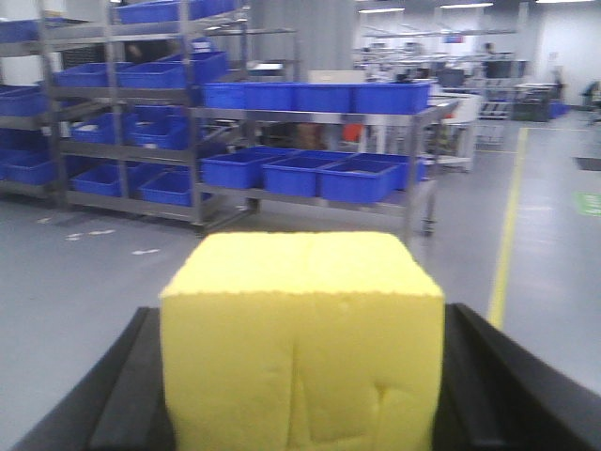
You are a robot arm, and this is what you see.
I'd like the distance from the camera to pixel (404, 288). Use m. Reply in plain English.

Maybe 0.08 metres.

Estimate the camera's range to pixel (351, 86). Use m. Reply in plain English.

2.36 metres from the camera.

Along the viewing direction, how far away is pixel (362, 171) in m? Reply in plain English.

Close to 2.80 metres.

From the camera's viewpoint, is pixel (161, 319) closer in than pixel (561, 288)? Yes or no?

yes

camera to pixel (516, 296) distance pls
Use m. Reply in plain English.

Maybe 2.22 metres.

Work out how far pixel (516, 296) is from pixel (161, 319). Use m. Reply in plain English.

That's roughly 2.41 metres.

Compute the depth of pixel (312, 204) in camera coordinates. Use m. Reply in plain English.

Maybe 2.51 metres.

